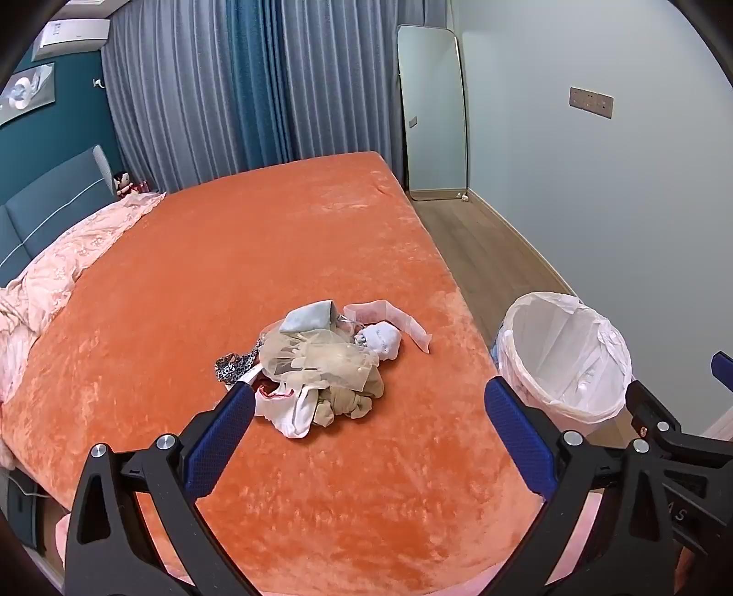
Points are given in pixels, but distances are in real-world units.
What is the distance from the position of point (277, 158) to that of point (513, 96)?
1622 mm

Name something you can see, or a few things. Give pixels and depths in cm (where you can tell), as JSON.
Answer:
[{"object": "mirror", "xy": [433, 114]}, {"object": "pink quilt", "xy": [60, 266]}, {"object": "trash bin", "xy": [566, 355], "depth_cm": 45.4}, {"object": "orange bed", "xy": [274, 239], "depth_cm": 72.5}]

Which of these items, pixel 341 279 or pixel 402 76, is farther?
pixel 402 76

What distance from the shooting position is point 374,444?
0.997 ft

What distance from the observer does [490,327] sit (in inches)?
41.68

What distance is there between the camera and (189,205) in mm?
1134

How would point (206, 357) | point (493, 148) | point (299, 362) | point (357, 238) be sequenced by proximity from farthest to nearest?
point (493, 148)
point (357, 238)
point (206, 357)
point (299, 362)

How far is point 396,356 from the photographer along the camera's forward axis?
15.36 inches

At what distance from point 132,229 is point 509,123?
217.5 cm

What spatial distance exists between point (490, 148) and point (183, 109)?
7.354 ft

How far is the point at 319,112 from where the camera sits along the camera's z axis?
1642 millimetres

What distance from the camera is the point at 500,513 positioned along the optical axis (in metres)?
0.217

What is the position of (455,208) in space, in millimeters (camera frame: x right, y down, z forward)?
(637, -652, 1927)

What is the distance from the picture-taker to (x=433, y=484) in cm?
25.6

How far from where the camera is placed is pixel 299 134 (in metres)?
1.718

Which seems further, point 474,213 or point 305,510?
point 474,213

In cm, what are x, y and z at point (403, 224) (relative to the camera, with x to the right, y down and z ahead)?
(9.3, -19.2, 72.2)

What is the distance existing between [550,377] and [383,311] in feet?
1.285
